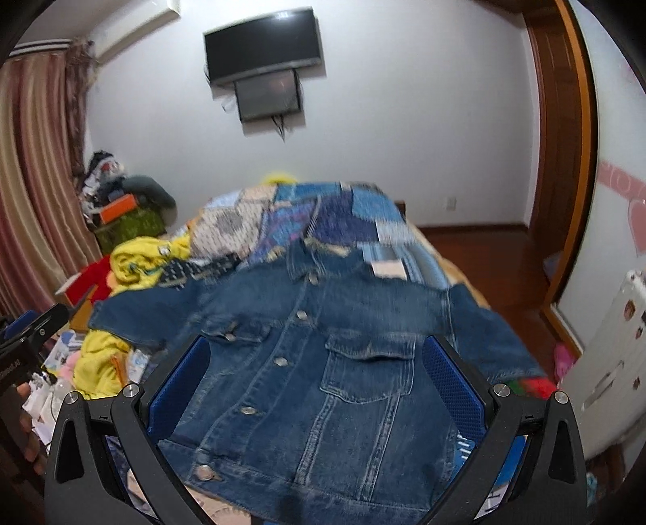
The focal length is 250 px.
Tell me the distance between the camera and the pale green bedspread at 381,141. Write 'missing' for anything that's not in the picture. missing
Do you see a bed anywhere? Yes.
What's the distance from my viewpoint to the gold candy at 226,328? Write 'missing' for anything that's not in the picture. missing
